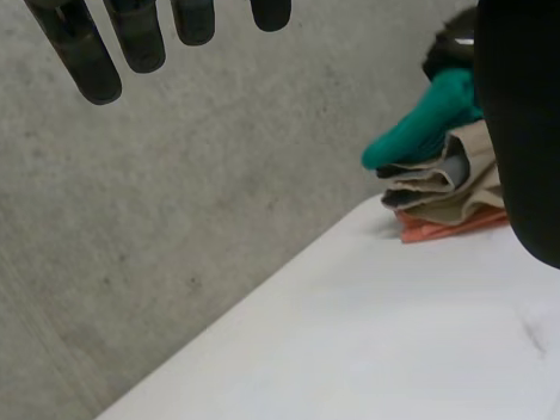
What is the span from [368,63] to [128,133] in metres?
0.596

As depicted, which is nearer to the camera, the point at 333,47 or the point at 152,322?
the point at 152,322

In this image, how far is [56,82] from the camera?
669 millimetres

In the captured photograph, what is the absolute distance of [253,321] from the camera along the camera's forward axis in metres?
0.681

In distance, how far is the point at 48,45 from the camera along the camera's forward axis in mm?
667

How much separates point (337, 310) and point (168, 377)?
25.6 cm

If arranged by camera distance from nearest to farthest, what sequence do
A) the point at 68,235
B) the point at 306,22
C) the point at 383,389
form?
the point at 383,389, the point at 68,235, the point at 306,22

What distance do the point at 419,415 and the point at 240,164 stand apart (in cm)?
56.4

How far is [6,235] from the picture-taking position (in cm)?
61.0

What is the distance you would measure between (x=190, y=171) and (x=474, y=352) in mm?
529

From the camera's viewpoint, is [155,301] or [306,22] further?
[306,22]

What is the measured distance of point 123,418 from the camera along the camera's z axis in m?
0.599

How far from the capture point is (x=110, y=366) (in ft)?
2.185

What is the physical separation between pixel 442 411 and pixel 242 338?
0.344 m

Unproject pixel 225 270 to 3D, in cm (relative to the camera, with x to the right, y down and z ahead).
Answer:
(-9.2, 10.1, 79.1)

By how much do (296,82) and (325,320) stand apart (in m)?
0.533

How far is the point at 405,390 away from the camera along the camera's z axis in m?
0.386

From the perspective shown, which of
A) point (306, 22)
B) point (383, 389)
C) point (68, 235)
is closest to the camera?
point (383, 389)

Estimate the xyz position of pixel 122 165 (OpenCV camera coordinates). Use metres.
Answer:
(-0.238, -0.068, 0.710)

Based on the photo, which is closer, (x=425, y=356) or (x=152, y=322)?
(x=425, y=356)

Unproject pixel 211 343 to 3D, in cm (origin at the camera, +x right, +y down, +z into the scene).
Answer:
(-10.0, 19.5, 68.8)

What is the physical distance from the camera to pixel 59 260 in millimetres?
644

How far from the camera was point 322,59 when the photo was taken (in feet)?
3.226
